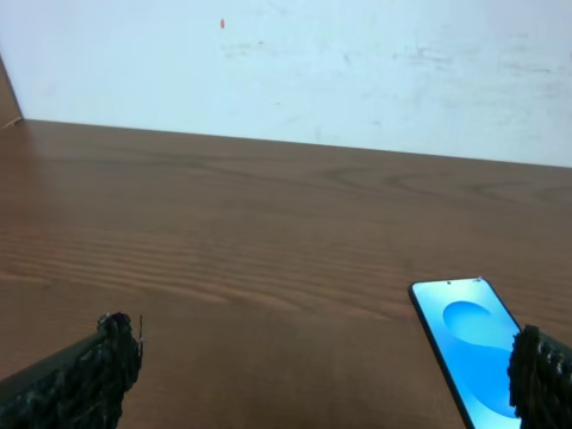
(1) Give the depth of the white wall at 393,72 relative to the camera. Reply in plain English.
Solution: The distance between the lens and the white wall at 393,72 is 21.0 inches.
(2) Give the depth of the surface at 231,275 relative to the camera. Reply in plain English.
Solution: The distance between the lens and the surface at 231,275 is 14.1 inches.
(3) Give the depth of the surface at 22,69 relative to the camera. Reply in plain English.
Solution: The distance between the lens and the surface at 22,69 is 24.8 inches.
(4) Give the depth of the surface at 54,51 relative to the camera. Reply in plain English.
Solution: The distance between the lens and the surface at 54,51 is 23.9 inches.
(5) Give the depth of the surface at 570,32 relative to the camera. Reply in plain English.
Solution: The distance between the lens and the surface at 570,32 is 18.4 inches.
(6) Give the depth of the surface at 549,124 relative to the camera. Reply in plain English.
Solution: The distance between the lens and the surface at 549,124 is 20.9 inches.
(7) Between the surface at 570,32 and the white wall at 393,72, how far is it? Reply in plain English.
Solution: The straight-line distance between the white wall at 393,72 and the surface at 570,32 is 9.1 inches.
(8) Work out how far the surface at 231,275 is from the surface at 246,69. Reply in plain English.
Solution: The 3D distance between the surface at 231,275 and the surface at 246,69 comes to 13.4 inches.
